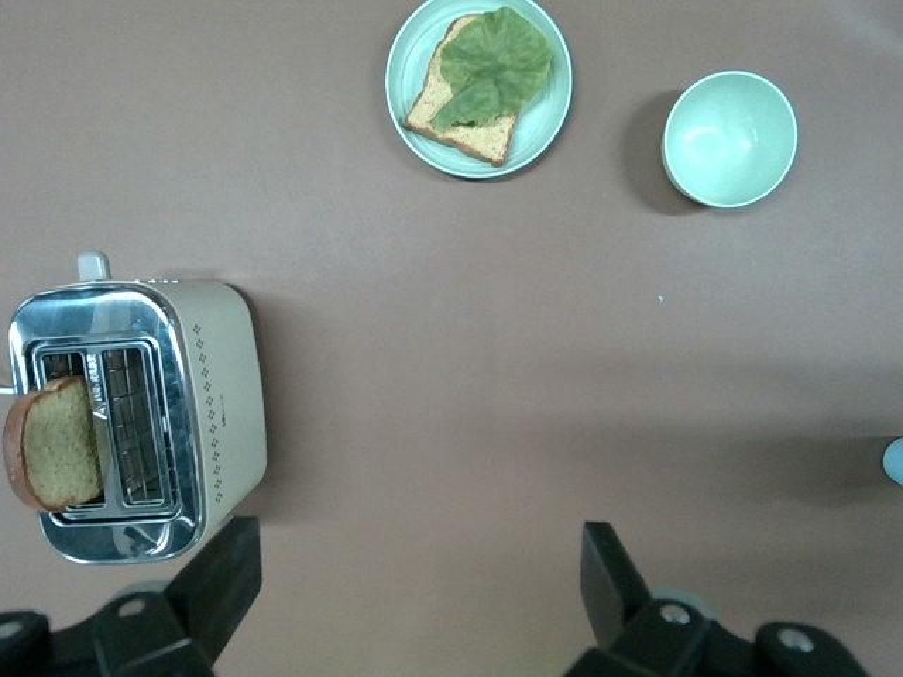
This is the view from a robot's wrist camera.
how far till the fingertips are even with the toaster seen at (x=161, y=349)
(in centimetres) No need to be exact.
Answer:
Approx. 30 centimetres.
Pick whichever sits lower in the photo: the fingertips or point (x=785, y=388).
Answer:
In the photo, the fingertips appear lower than point (x=785, y=388).
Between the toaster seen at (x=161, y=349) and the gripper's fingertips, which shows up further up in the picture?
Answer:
In the picture, the toaster seen at (x=161, y=349) appears further up.
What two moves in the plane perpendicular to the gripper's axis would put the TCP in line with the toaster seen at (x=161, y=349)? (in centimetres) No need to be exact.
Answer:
Move the gripper 24 centimetres to the left and 3 centimetres up.
